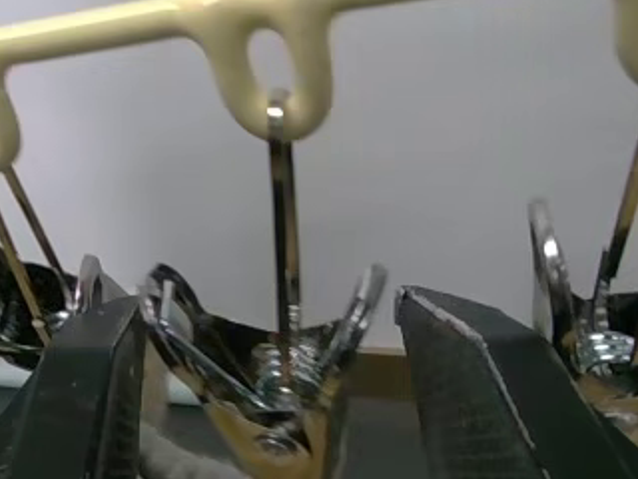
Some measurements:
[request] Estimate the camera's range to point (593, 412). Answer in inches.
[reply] That's 3.0 in.
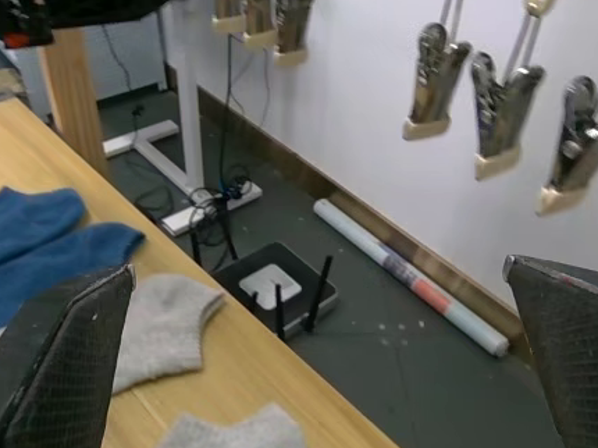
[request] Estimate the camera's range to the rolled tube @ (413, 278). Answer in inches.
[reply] That's 52.0 in.
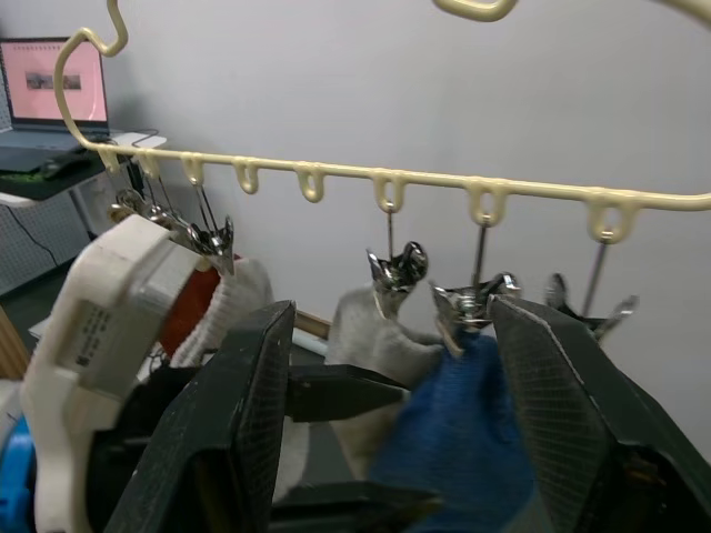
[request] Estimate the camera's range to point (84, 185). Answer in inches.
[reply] That's 37.5 in.
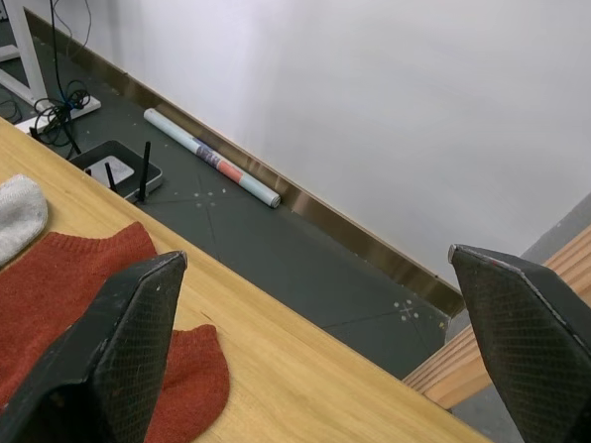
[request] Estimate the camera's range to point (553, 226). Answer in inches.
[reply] That's 31.7 in.
